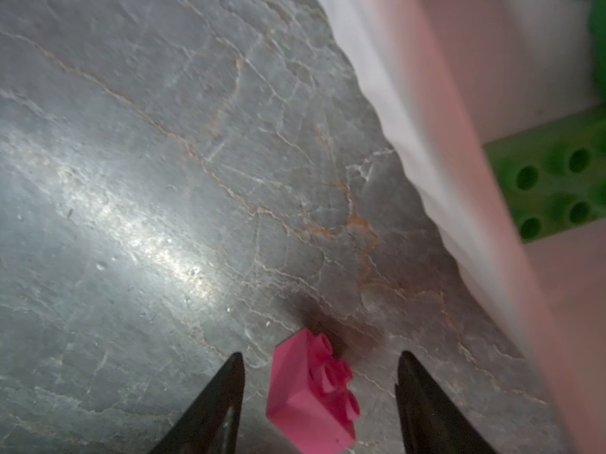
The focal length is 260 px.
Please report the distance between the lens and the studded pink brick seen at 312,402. 9.5 cm.
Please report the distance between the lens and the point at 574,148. 7.4 cm.
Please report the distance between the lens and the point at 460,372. 13.1 cm.
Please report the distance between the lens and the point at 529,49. 8.6 cm.
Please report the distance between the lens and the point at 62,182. 10.2 cm.
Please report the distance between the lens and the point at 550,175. 7.8 cm.
